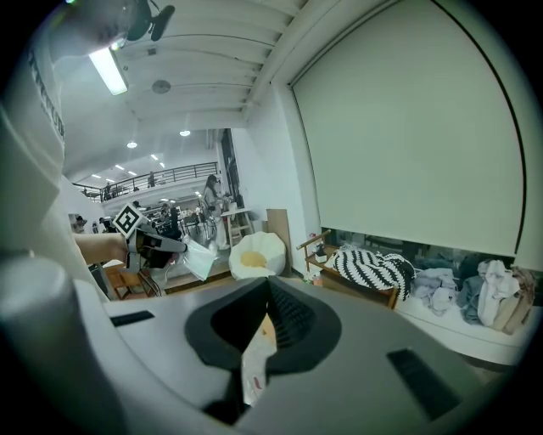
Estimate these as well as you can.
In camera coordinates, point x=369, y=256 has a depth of 75 cm.
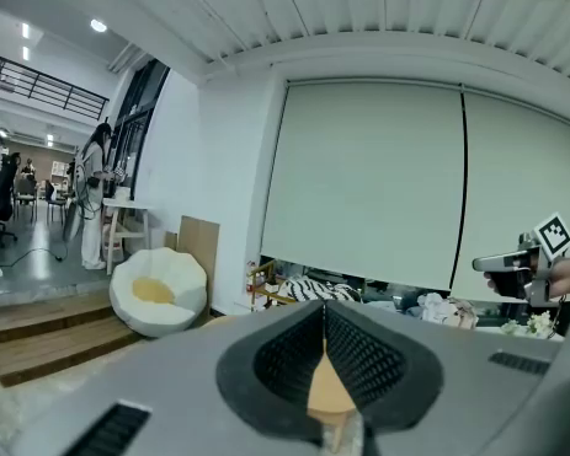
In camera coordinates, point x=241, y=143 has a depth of 171 cm.
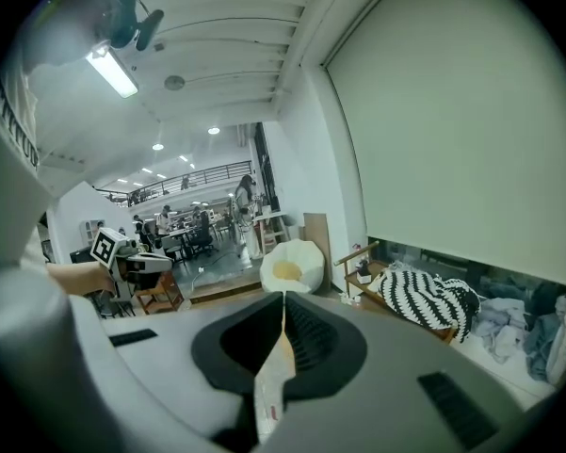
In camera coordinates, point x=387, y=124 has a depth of 73 cm.
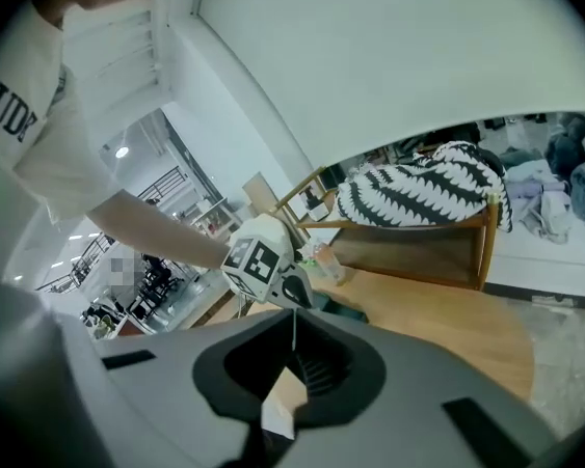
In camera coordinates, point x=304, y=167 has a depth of 110 cm.
